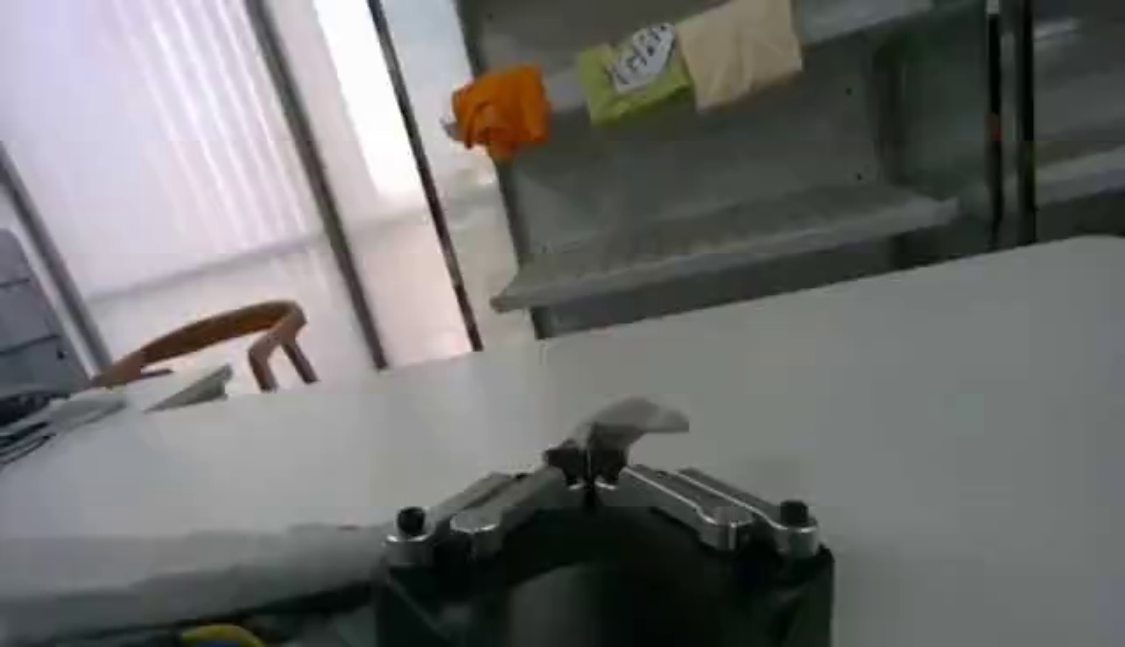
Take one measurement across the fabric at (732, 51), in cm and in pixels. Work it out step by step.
Real span ≈ 18.8 cm
Endpoints: (686, 64), (795, 34)
Apparent span = √((795 − 686)² + (64 − 34)²) = 113 px
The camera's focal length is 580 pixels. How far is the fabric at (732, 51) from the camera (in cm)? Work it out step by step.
Depth = focal length × real span ÷ apparent span = 580 × 18.8 ÷ 113 = 96.5 cm
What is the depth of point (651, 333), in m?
0.603
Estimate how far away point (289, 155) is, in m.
1.904
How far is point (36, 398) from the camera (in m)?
1.007
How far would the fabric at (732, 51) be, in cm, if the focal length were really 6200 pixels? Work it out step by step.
Depth = focal length × real span ÷ apparent span = 6200 × 18.8 ÷ 113 = 1031.5 cm
